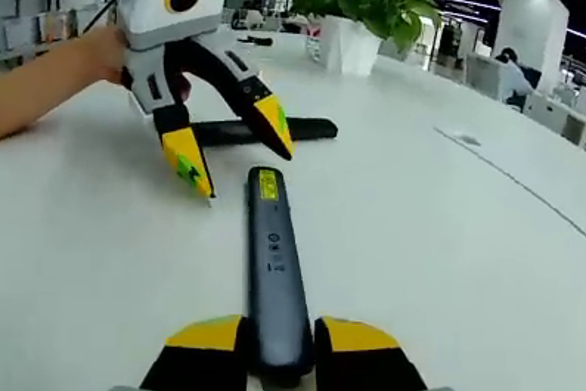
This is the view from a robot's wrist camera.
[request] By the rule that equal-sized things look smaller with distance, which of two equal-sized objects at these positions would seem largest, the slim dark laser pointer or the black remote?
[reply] the slim dark laser pointer
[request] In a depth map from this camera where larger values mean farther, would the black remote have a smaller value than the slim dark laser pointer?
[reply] no
